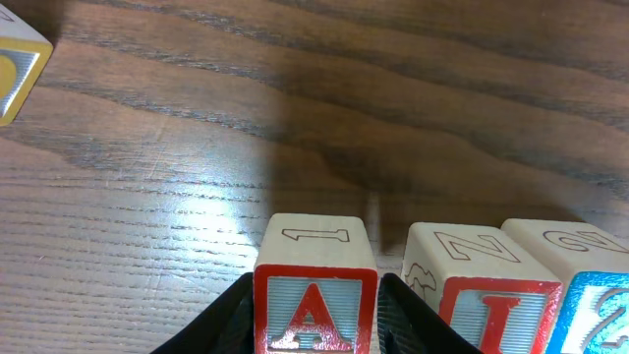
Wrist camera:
How much distance separates the camera from pixel x=240, y=32? Answer in cm. Leave out the unit.

8.7

Measure the straight-line distance from pixel x=291, y=77 to pixel x=326, y=163. Answer in cm. Leave out the unit.

2.7

Pixel x=447, y=294 is how far from the camera? Answer in cm. Leave out the unit.

7.6

Identify the one closer to the camera: pixel x=326, y=163 or pixel x=448, y=296.

pixel x=448, y=296

dist pixel x=240, y=32 to pixel x=400, y=319? Answer in cm. Leave out the unit.

8.3

Camera distance of pixel x=291, y=77? Answer in cm. Leave out the unit.

9.0

Please compute the straight-line distance between pixel x=251, y=316 and pixel x=447, y=294. Answer in cm. Leave out the unit.

4.9

